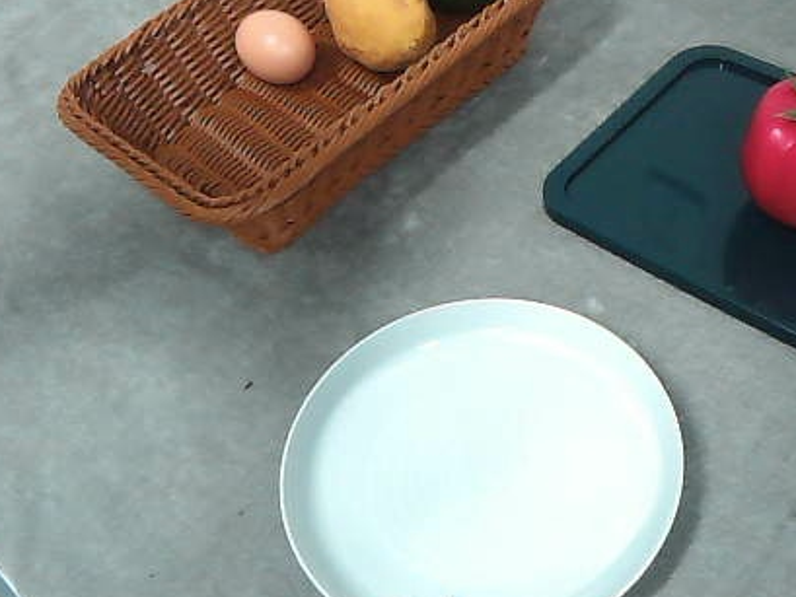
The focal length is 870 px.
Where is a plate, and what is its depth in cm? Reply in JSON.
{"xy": [483, 457], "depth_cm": 41.9}
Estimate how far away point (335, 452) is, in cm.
43.3
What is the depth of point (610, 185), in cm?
49.5
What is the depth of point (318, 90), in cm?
58.2
